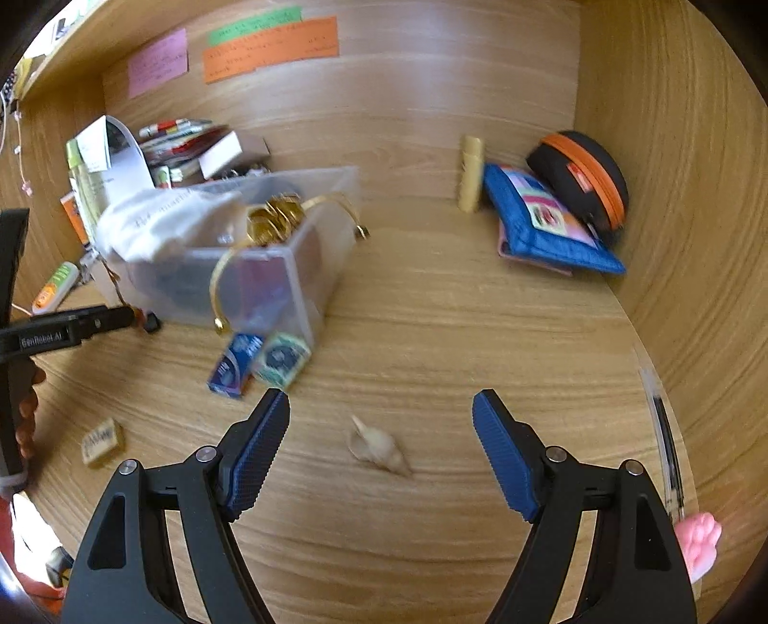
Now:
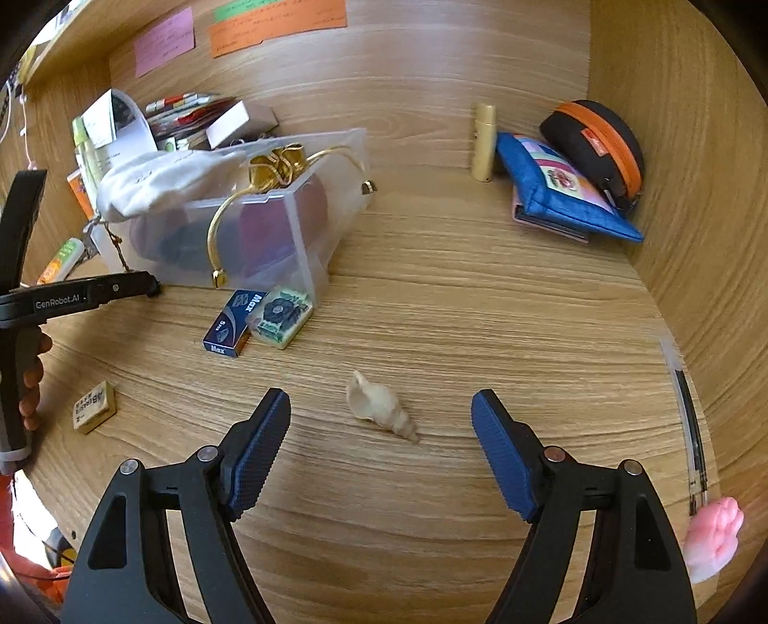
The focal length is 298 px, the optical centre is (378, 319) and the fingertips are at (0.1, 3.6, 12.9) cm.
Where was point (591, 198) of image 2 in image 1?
[575, 233]
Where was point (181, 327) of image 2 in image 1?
[183, 366]
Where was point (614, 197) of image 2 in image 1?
[598, 231]
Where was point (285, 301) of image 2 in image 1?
[285, 347]
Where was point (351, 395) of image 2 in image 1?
[350, 438]
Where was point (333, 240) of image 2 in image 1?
[328, 284]
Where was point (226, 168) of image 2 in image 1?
[223, 211]
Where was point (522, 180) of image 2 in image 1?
[508, 218]
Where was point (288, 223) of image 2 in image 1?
[287, 277]
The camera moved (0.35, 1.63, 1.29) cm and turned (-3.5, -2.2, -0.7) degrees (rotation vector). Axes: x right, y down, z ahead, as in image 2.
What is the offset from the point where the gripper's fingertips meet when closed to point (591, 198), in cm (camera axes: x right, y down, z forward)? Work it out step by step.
Same point in image 1: (575, 233)
Lens distortion: too large to triangulate
Depth ~ 19.0 cm
Right of the camera ~ 18.2 cm
Down from the camera ~ -10.3 cm
From the fingertips = (right, down, depth) - fingertips = (18.2, -10.3, 19.0) - (0.1, 3.6, 12.9) = (18.1, -13.9, 6.1) cm
Between the fingers? no
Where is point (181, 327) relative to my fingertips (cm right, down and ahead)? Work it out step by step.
Same point in image 1: (183, 366)
Lens distortion: large, but it mostly cancels out here
With the camera's turn undone = (183, 366) rotated by (3.5, 2.2, 0.7) degrees = (200, 344)
Parallax in x = 200 - 181 = 19 px
Pixels from centre = 200 - 378 = -178 px
Depth = (focal length * move right - pixels from centre * move ahead) / parallax = (298 * 0.35 - (-178) * 1.29) / 19 = (104.3 - (-229.62)) / 19 = 333.92 / 19 = 17.6 cm
Right of the camera ~ -13.9 cm
Down from the camera ~ 0.6 cm
From the fingertips = (right, down, depth) - fingertips = (-13.9, 0.6, 17.6) - (0.1, 3.6, 12.9) = (-14.0, -3.0, 4.7) cm
Between the fingers? no
